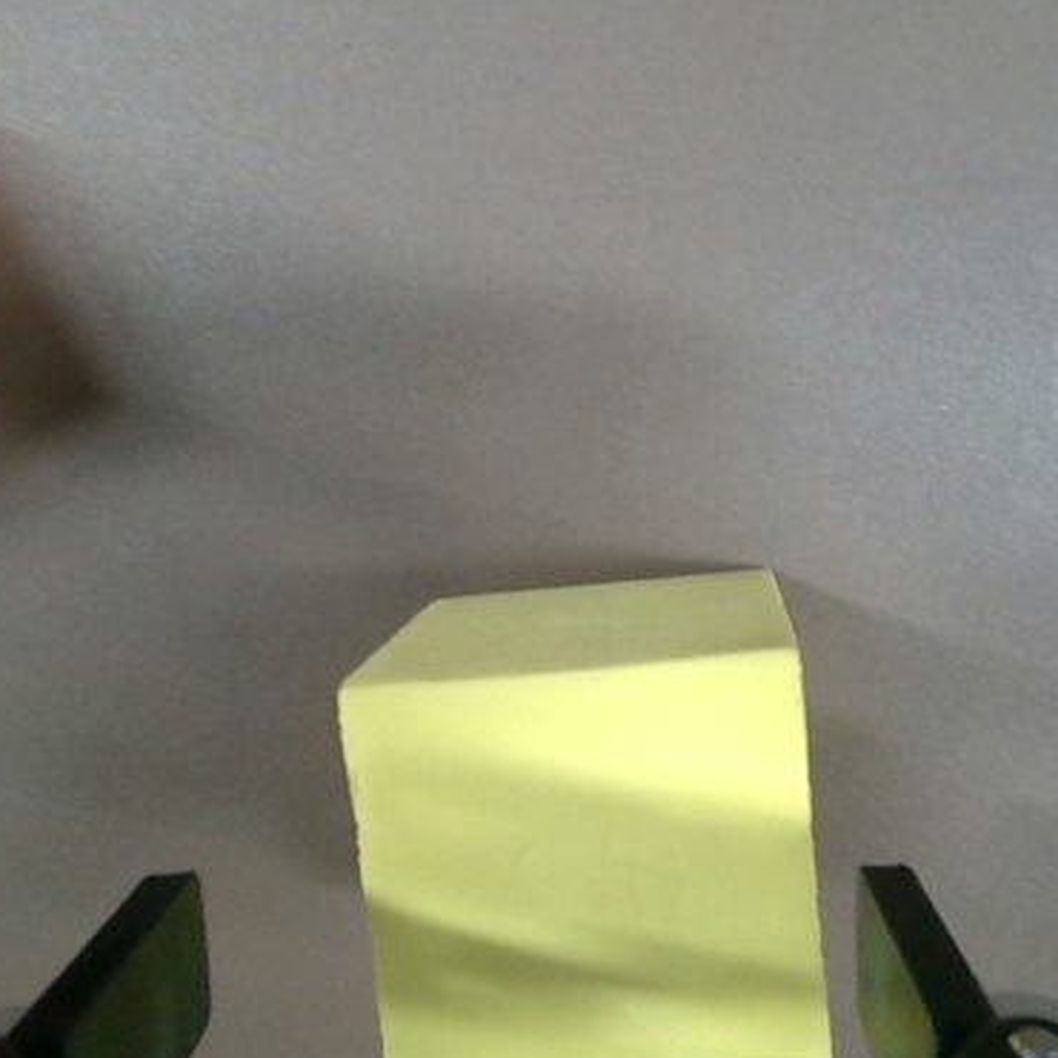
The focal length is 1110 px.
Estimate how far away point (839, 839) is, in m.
0.21
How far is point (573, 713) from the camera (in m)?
0.14
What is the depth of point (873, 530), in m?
0.20
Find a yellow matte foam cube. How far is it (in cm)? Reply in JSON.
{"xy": [579, 762], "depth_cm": 14.5}
